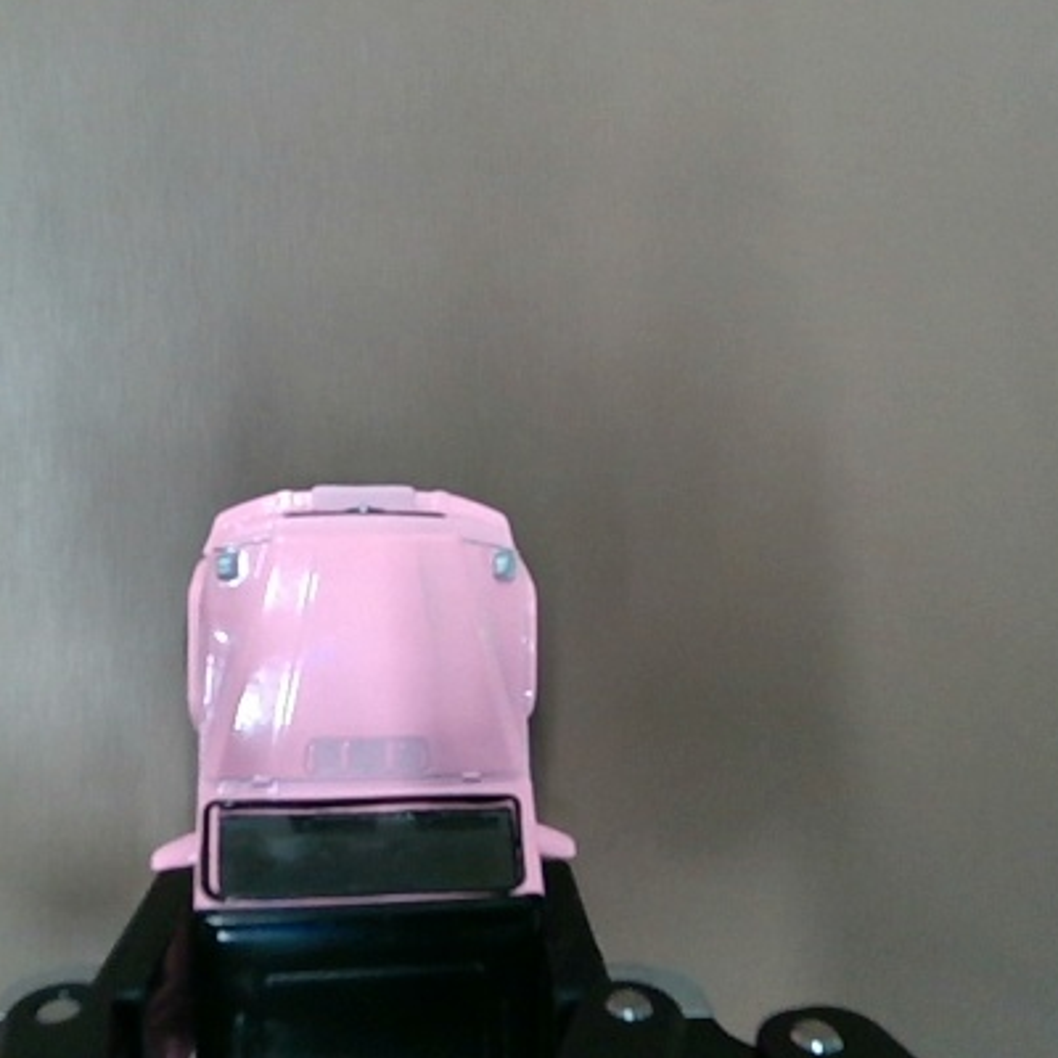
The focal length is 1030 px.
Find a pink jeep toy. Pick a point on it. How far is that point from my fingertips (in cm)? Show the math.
Where the fingertips would meet: at (364, 912), depth ≈ 16.4 cm
Pink jeep toy: at (363, 617), depth ≈ 14.5 cm
Forward = object depth - fingertip depth = 14.5 - 16.4 = -1.9 cm
Right of the fingertips ≈ 0.1 cm
Down from the fingertips ≈ -4.9 cm
Total distance = √(forward² + right² + down²) = √((-1.9)² + 0.1² + (-4.9)²) = 5.3 cm
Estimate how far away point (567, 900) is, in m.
0.145
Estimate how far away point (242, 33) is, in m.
0.168
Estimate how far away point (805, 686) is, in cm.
18.2
